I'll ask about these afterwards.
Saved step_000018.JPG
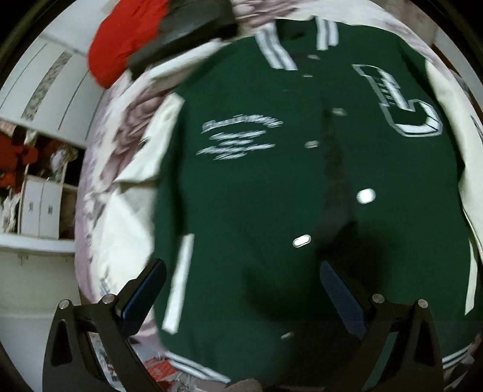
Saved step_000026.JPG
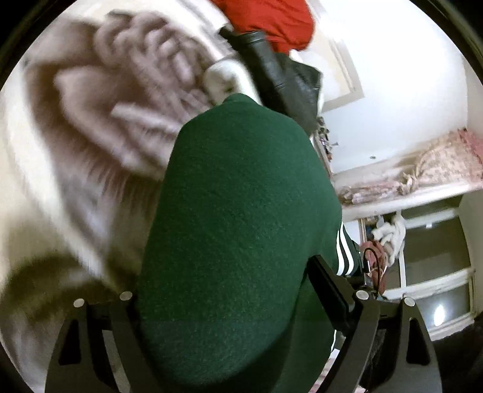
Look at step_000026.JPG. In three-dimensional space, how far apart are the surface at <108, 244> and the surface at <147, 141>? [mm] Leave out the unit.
113
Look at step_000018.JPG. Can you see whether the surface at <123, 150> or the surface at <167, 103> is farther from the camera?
surface at <123, 150>
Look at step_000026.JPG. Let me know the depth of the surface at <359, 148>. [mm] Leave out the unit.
1479
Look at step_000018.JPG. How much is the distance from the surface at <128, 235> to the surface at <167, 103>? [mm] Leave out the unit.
275
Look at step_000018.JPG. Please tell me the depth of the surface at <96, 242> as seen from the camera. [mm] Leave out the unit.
395
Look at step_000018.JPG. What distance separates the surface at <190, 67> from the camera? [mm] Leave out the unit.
281
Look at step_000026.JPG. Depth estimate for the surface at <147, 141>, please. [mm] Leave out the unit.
169
